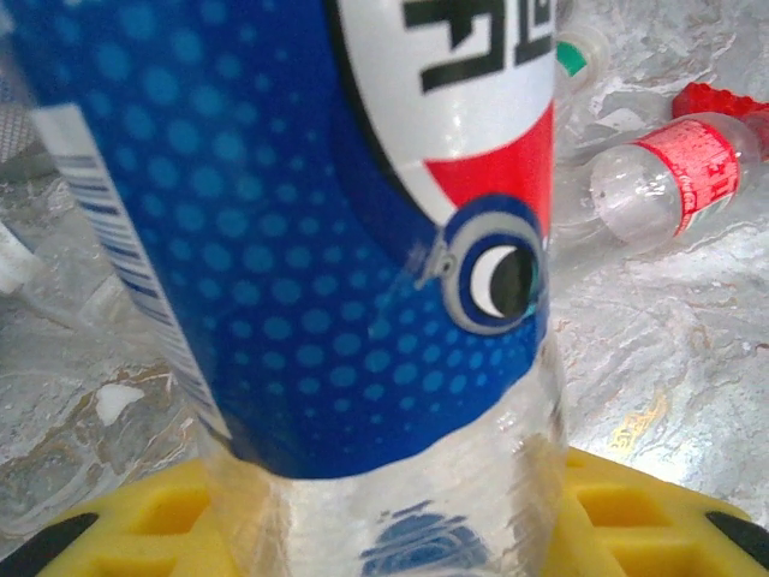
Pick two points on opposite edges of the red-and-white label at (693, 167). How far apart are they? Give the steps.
Physical span ≈ 5.5 cm
Endpoints: (674, 122), (713, 212)
Span in the image = √((713 − 674)² + (212 − 122)²) = 98 px
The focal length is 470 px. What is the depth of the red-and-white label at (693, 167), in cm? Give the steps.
Distance = focal length × physical span ÷ span in the image = 470 × 5.5 ÷ 98 = 26.4 cm
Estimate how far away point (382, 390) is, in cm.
5.3
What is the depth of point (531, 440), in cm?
6.3
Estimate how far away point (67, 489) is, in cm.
21.3
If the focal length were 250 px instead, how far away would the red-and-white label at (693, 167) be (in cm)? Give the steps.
Distance = focal length × physical span ÷ span in the image = 250 × 5.5 ÷ 98 = 14.0 cm
